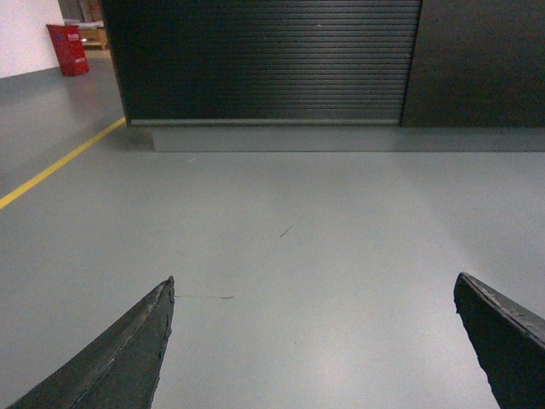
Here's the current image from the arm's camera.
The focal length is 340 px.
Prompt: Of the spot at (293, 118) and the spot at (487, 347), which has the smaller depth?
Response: spot at (487, 347)

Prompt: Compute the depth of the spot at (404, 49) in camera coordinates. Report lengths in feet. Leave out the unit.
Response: 4.9

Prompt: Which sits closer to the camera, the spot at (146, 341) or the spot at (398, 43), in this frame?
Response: spot at (146, 341)

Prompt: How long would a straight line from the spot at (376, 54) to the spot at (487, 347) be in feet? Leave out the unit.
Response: 5.4

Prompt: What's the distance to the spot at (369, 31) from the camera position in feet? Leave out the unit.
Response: 4.8

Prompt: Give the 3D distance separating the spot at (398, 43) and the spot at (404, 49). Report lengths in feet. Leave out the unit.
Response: 0.1

